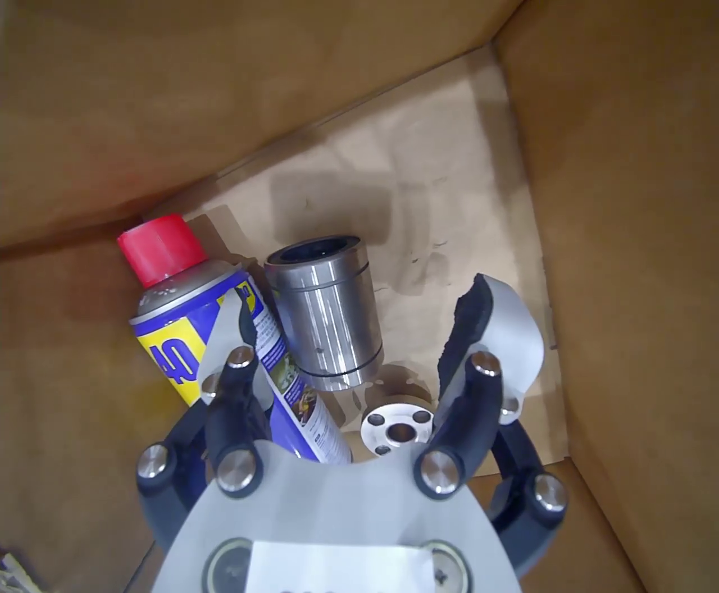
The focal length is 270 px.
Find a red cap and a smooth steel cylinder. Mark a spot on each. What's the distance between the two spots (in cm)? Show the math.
Red cap: pixel (160, 247), depth ≈ 12.7 cm
Smooth steel cylinder: pixel (321, 281), depth ≈ 11.4 cm
Gap across the image ≈ 8.0 cm
Depth gap = 12.7 − 11.4 = 1.3 cm
Distance = √(gap across the image² + depth gap²) = √(8.0² + 1.3²) = 8.1 cm
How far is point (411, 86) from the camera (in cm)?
12.6
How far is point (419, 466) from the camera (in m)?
0.056
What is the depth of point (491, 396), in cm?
6.3
